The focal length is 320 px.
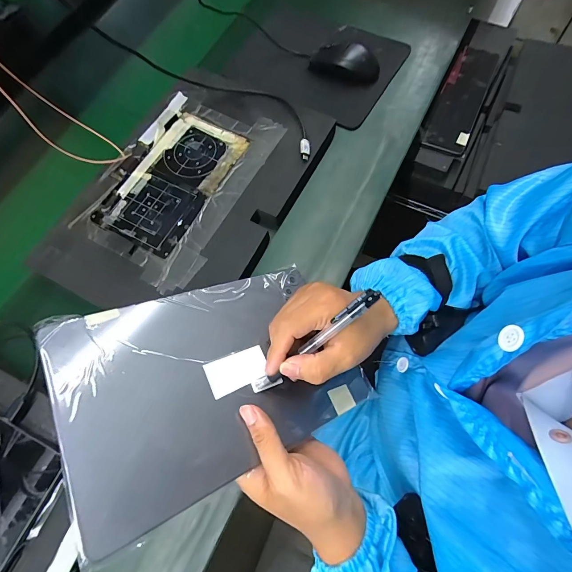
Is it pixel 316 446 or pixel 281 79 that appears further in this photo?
pixel 281 79

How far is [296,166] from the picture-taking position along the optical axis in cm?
44.5

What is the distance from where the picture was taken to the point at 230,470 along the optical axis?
254mm

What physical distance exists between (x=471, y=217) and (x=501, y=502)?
284 millimetres

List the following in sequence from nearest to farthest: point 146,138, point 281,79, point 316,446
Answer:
point 316,446 → point 146,138 → point 281,79

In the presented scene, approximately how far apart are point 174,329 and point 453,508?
10.55 inches

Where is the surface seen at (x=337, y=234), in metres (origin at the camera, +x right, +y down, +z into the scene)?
(0.069, -0.069, 0.427)

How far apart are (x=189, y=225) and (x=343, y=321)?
256mm

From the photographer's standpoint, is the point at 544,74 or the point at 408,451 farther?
the point at 544,74

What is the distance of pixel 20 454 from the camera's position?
0.338m

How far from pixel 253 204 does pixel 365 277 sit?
7.16 inches

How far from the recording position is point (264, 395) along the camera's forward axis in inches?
11.59

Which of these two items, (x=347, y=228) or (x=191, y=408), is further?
(x=347, y=228)

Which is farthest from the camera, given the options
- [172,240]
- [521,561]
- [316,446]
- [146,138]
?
[146,138]

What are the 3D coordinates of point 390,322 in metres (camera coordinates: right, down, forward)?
(0.104, 0.036, 0.318)

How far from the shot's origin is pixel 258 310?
1.099ft

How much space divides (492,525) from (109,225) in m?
0.494

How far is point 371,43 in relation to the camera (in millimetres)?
533

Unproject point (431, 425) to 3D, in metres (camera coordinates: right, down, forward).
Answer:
(0.137, 0.131, 0.298)

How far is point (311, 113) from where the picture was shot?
0.463m

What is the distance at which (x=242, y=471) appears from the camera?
256 mm

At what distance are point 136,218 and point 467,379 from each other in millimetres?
426

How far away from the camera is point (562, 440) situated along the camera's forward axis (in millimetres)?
191
